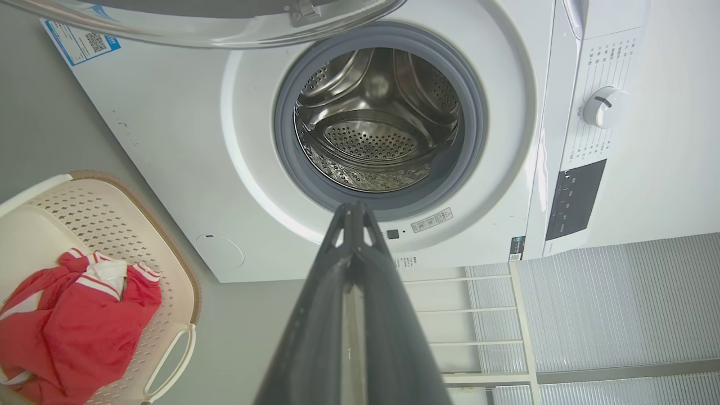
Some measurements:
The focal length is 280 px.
> Is distance camera to the surface at x=604, y=291 smaller than 400 cm? Write 1 for yes and 0 for no.
1
> The surface at x=523, y=226 from the surface at x=292, y=205, distance?
Approximately 44.1 cm.
> Which one is closer to the lens, the surface at x=523, y=226 or the surface at x=68, y=224, in this image?
The surface at x=68, y=224.
> Estimate the camera's range to the surface at x=279, y=116.
Approximately 45.2 cm.
> Guess how far the surface at x=439, y=111 is from the lens.
Approximately 76.4 cm.
